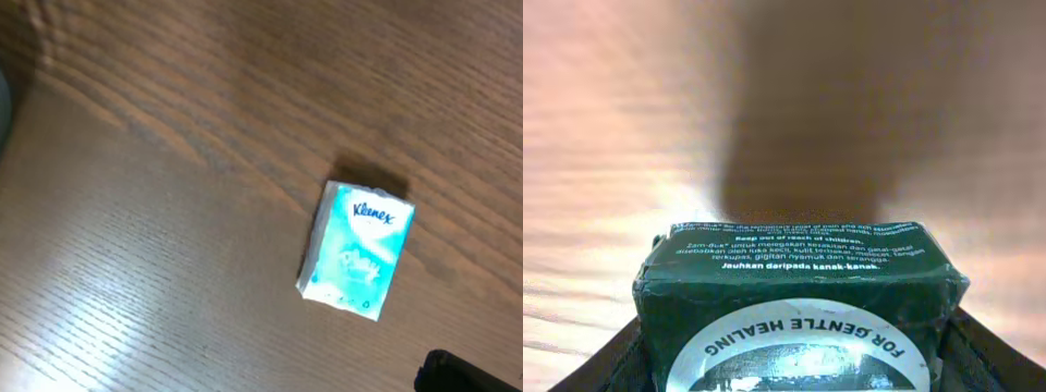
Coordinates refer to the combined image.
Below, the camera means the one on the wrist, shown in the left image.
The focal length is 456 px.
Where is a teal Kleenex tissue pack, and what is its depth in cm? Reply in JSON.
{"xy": [357, 249], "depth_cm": 27.3}
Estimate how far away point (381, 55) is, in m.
0.291
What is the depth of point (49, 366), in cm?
32.0
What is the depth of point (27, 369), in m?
0.321
